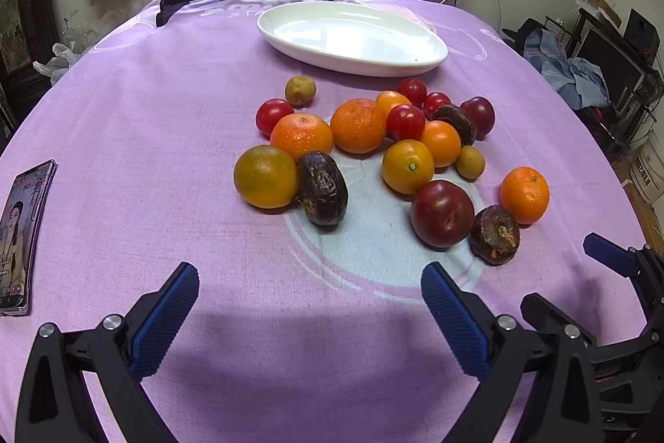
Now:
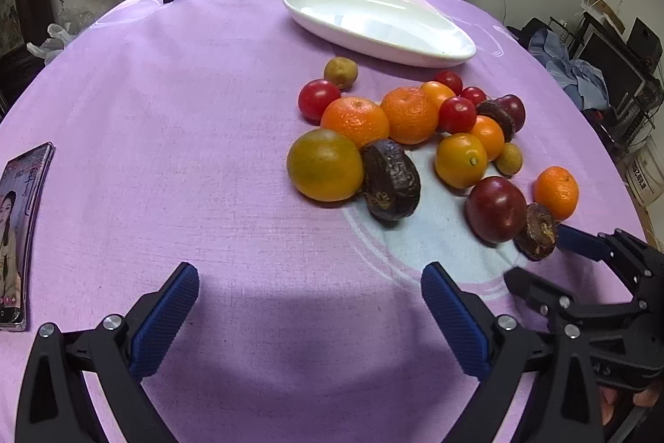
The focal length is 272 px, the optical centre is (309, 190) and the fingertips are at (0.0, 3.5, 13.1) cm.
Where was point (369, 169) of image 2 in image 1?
[300, 179]
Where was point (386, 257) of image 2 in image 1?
[319, 259]
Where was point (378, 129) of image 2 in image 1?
[318, 142]
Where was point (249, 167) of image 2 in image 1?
[209, 180]
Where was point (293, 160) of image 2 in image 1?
[236, 174]
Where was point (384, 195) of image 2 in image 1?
[310, 201]
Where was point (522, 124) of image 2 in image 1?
[491, 126]
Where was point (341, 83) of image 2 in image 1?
[300, 99]
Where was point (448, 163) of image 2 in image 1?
[391, 169]
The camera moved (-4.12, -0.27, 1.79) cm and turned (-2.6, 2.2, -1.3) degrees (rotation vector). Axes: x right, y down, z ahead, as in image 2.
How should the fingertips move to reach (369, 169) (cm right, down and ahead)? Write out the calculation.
Match in image 1: (300, 179)
Lens distortion: small
Without the rotation = (300, 179) rotated by (2.6, -2.2, 1.3) degrees = (290, 166)
Disparity in x = 290 - 369 = -79 px
Pixels from centre = 290 - 309 = -19 px
Depth = (focal length · move right - pixels from centre · move ahead) / disparity = (272 · (-4.12) - (-19) · 1.79) / (-79) = (-1120.64 - (-34.01)) / (-79) = -1086.63 / (-79) = 13.8 cm
Right of the camera = (x - centre x) · depth / focal length = (369 - 309) · 13.8 / 272 = 3.0 cm
Down from the camera = (y - centre y) · depth / focal length = (169 - 190) · 13.8 / 272 = -1.1 cm
Offset = (right, down, depth) - fingertips = (3.0, -1.1, 13.8) - (0.0, 3.5, 13.1) = (3.0, -4.6, 0.7) cm
Between the fingers? no
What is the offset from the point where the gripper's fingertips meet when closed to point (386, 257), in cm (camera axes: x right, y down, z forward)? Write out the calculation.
Match in image 1: (319, 259)
Lens distortion: small
Without the rotation = (319, 259) rotated by (2.6, -2.2, 1.3) degrees = (307, 246)
Disparity in x = 307 - 386 = -79 px
Pixels from centre = 307 - 309 = -2 px
Depth = (focal length · move right - pixels from centre · move ahead) / disparity = (272 · (-4.12) - (-2) · 1.79) / (-79) = (-1120.64 - (-3.58)) / (-79) = -1117.06 / (-79) = 14.1 cm
Right of the camera ≈ 4.2 cm
Down from the camera ≈ 3.7 cm
Offset = (right, down, depth) - fingertips = (4.2, 3.7, 14.1) - (0.0, 3.5, 13.1) = (4.2, 0.2, 1.0) cm
Between the fingers? maybe
